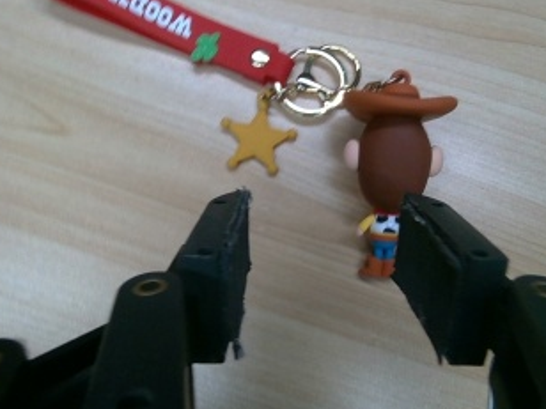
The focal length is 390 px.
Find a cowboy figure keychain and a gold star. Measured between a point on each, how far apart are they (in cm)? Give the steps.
Cowboy figure keychain: pixel (396, 156), depth ≈ 13.4 cm
Gold star: pixel (259, 138), depth ≈ 15.5 cm
Gap across the image ≈ 5.0 cm
Depth gap = 15.5 - 13.4 = 2.1 cm
Total distance = sqrt(gap across the image^2 + depth gap^2) = sqrt(5.0^2 + 2.1^2) = 5.4 cm
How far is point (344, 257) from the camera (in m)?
0.152
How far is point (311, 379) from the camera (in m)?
0.146
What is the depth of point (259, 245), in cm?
15.1
